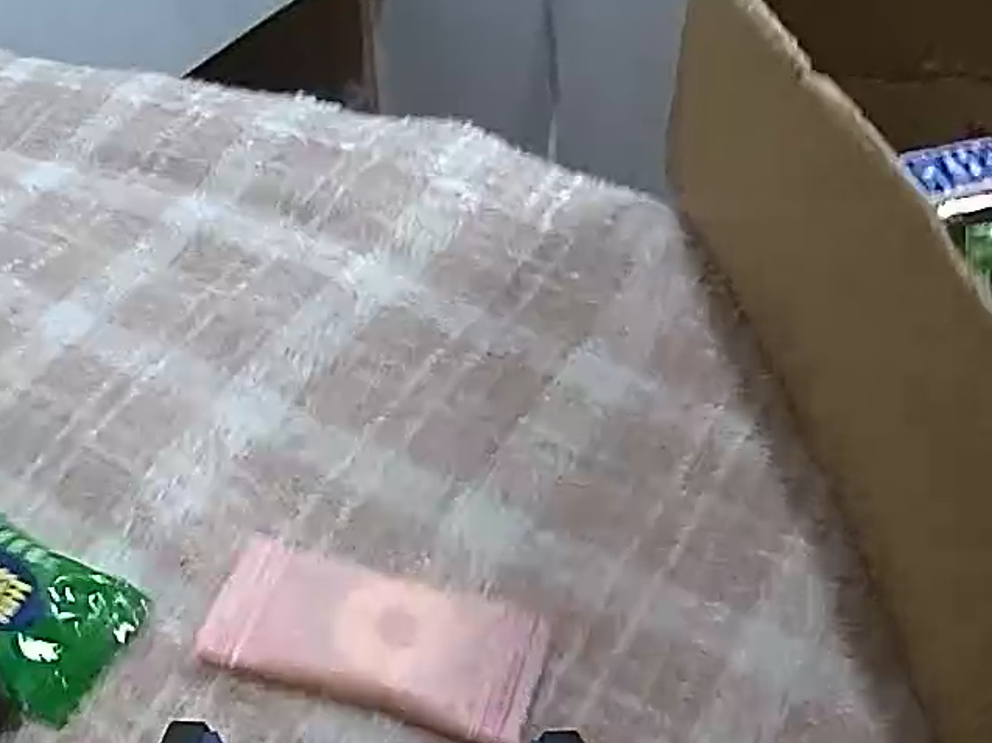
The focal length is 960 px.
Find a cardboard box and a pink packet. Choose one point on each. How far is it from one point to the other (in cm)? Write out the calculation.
Cardboard box: pixel (949, 527), depth ≈ 10.6 cm
Pink packet: pixel (376, 654), depth ≈ 13.4 cm
Difference across the image ≈ 7.5 cm
Depth difference = 13.4 - 10.6 = 2.8 cm
Distance = √(difference across the image² + depth difference²) = √(7.5² + 2.8²) = 8.0 cm
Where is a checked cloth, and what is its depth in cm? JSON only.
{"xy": [201, 278], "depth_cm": 18.9}
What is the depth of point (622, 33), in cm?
55.9
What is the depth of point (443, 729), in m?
0.129
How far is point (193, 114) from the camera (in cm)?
22.6
